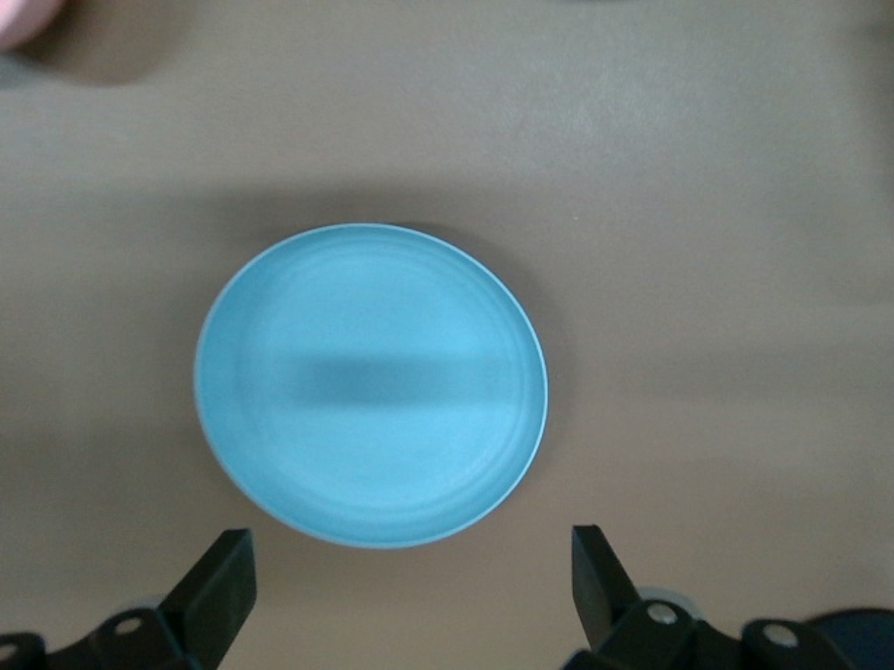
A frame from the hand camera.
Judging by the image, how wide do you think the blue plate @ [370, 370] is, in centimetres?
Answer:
My estimate is 20.2 centimetres.
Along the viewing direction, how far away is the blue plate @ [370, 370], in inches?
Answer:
It's 12.5 inches away.
